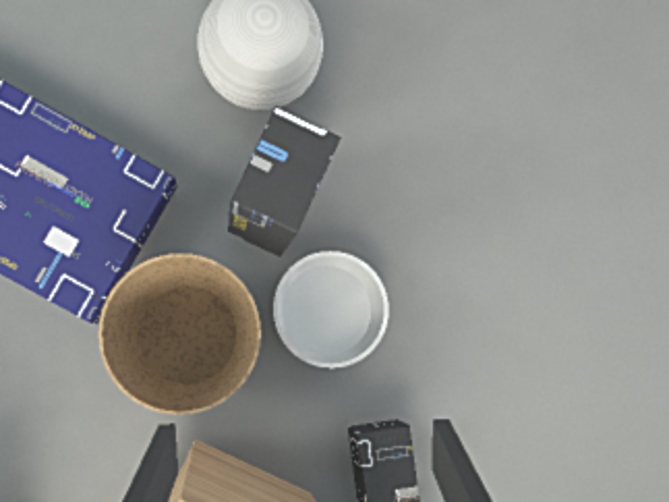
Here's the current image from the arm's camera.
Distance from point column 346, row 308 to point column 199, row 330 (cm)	7.2 centimeters
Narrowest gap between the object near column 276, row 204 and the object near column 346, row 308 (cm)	0.7 centimeters
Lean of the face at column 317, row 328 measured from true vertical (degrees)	90°
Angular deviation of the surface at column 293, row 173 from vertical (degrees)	90°
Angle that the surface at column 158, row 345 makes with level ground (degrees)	0°
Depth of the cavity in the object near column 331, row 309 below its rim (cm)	1.3 centimeters
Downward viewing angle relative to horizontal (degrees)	78°
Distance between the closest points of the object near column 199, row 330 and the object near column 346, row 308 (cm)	1.5 centimeters
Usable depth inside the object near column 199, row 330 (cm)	6.0 centimeters
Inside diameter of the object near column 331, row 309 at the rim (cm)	5.0 centimeters
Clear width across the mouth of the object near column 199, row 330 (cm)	6.0 centimeters
